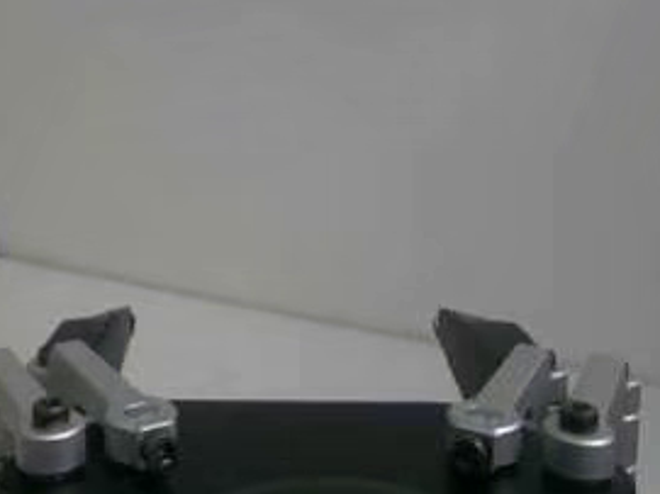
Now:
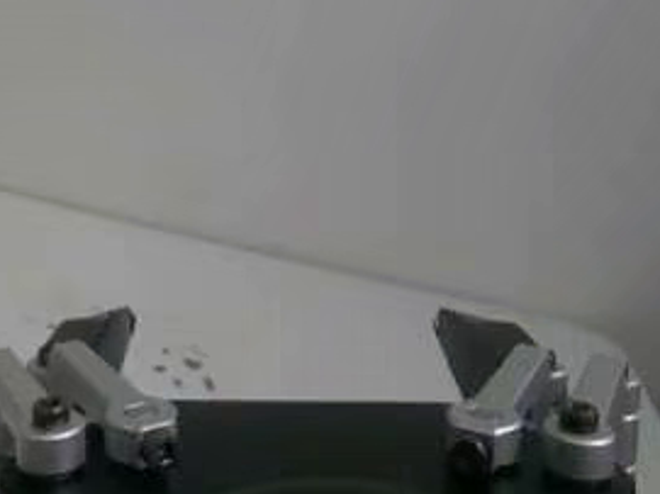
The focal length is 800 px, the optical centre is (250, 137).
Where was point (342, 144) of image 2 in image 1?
[484, 227]
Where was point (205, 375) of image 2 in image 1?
hidden
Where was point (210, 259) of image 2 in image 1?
[360, 346]
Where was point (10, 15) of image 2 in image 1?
[159, 122]
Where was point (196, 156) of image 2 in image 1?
[339, 246]
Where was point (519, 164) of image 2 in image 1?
out of view
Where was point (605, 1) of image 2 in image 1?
out of view
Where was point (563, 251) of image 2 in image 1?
out of view
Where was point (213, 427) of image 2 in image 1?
on the gripper
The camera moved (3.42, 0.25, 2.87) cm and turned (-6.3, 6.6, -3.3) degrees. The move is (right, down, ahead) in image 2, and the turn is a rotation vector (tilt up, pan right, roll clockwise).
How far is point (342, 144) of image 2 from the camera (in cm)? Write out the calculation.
In image 1: (484, 227)
Lens distortion: small
Corrected for the turn = (484, 227) rotated by (6.3, -6.6, 3.3) degrees = (383, 148)
Shift in x = 383 - 342 = 41 px
Pixels from centre = 383 - 250 = 133 px
Depth = (focal length * move right - pixels from centre * move ahead) / shift = (800 * 3.42 - 133 * 2.87) / 41 = (2736 - 381.71) / 41 = 2354.29 / 41 = 57.4 cm
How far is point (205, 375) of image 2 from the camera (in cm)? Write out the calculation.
In image 1: hidden, so can't triangulate
Depth by eye ~ 45.3 cm
